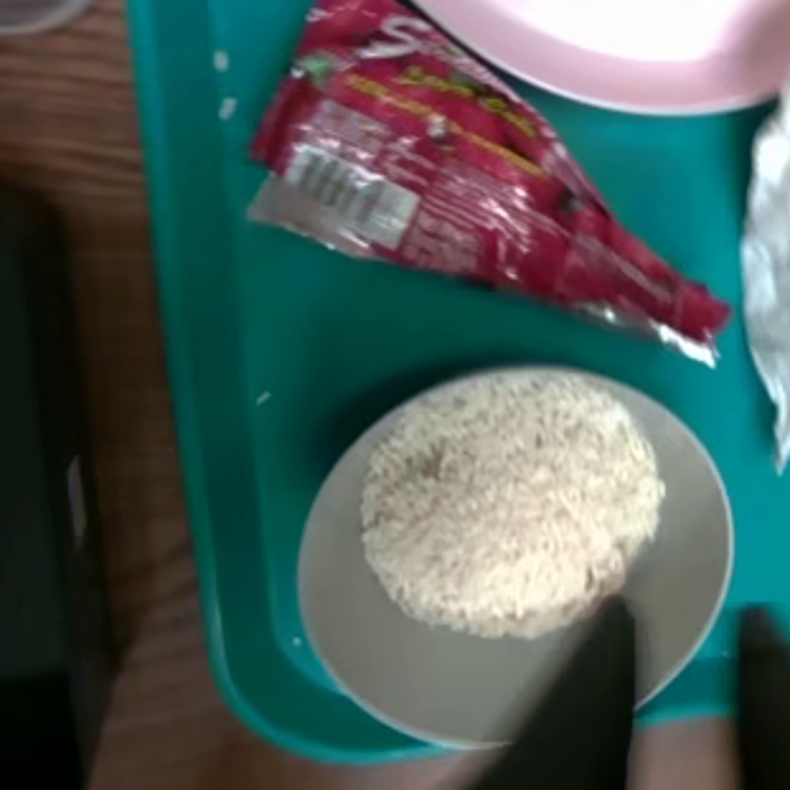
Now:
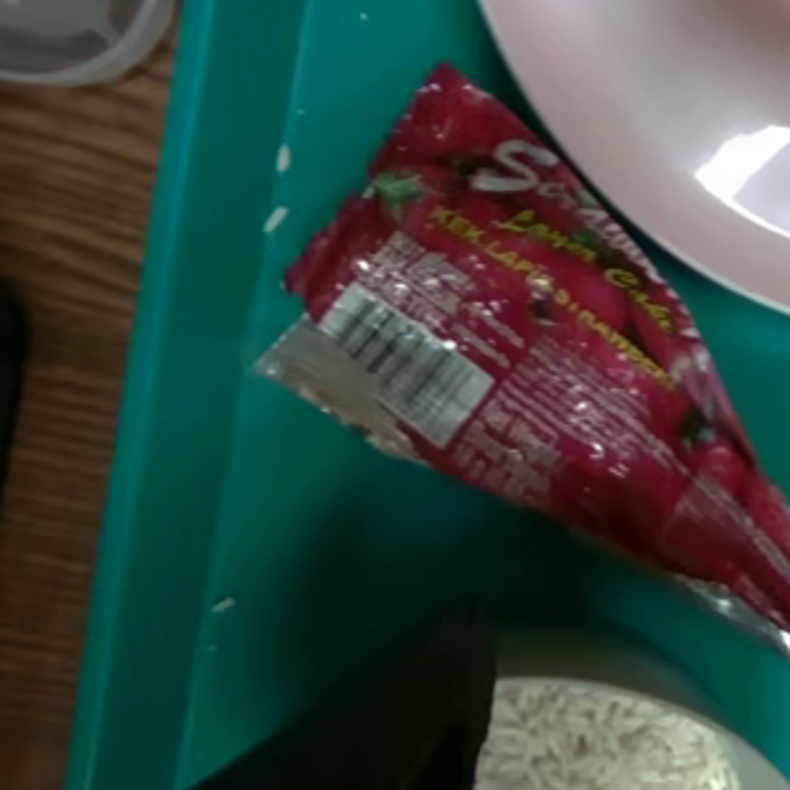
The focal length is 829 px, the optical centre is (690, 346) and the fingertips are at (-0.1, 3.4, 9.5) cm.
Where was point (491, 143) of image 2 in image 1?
[378, 21]
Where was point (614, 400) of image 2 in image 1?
[508, 195]
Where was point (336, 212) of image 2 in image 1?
[277, 92]
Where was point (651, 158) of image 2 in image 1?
[496, 12]
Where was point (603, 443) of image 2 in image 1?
[507, 227]
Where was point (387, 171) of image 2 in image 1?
[309, 55]
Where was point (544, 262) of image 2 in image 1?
[437, 104]
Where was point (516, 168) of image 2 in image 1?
[401, 37]
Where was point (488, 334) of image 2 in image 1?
[408, 164]
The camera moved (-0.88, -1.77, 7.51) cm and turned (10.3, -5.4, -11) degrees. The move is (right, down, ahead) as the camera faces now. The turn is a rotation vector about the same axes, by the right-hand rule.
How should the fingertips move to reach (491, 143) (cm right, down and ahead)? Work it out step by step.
Match in image 1: (378, 21)
Lens distortion: small
Without the rotation = (378, 21) rotated by (-10.3, 5.4, 11) degrees = (527, 147)
Disparity in x = 527 − 491 = 36 px
Pixels from centre = 527 − 690 = -163 px
Depth = (focal length × move right − pixels from centre × move ahead) ÷ disparity = (829 × (-0.88) − (-163) × 7.51) ÷ 36 = (-729.52 − (-1224.13)) ÷ 36 = 494.61 ÷ 36 = 13.7 cm
Right of the camera = (x − centre x) × depth ÷ focal length = (491 − 690) × 13.7 ÷ 829 = -3.3 cm
Down from the camera = (y − centre y) × depth ÷ focal length = (143 − 346) × 13.7 ÷ 829 = -3.4 cm
Offset = (right, down, depth) − fingertips = (-3.3, -3.4, 13.7) − (-0.1, 3.4, 9.5) = (-3.2, -6.8, 4.2) cm
Is that point where the fingertips would close? no
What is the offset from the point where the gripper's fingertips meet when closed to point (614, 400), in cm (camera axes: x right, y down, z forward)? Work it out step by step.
Match in image 1: (508, 195)
Lens distortion: small
Without the rotation = (508, 195) rotated by (-10.3, 5.4, 11) degrees = (608, 323)
Disparity in y = 323 − 400 = -77 px
Pixels from centre = 323 − 346 = -23 px
Depth = (focal length × move down − pixels from centre × move ahead) ÷ disparity = (829 × (-1.77) − (-23) × 7.51) ÷ (-77) = (-1467.33 − (-172.73)) ÷ (-77) = -1294.6 ÷ (-77) = 16.8 cm
Right of the camera = (x − centre x) × depth ÷ focal length = (614 − 690) × 16.8 ÷ 829 = -1.5 cm
Down from the camera = (y − centre y) × depth ÷ focal length = (400 − 346) × 16.8 ÷ 829 = 1.1 cm
Offset = (right, down, depth) − fingertips = (-1.5, 1.1, 16.8) − (-0.1, 3.4, 9.5) = (-1.4, -2.3, 7.3) cm
Is that point where the fingertips would close? no
